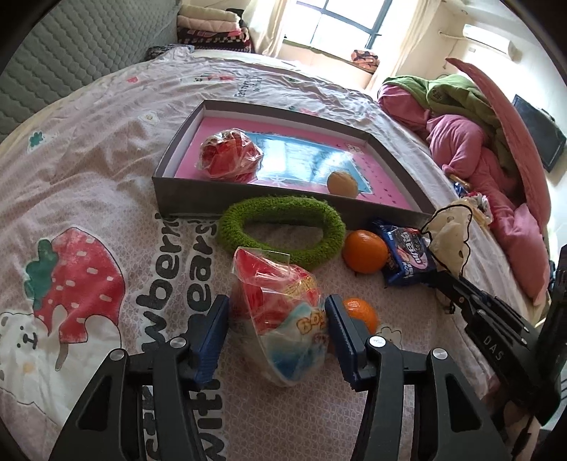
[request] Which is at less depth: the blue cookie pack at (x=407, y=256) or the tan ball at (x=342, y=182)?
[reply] The blue cookie pack
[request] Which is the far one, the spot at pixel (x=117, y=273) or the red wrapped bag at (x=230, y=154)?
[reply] The red wrapped bag at (x=230, y=154)
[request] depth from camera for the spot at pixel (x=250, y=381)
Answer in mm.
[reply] Roughly 106 mm
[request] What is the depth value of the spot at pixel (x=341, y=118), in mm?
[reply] Roughly 468 mm
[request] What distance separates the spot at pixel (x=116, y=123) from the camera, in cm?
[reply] Roughly 21.4 cm
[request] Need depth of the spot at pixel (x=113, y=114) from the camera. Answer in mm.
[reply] Roughly 230 mm
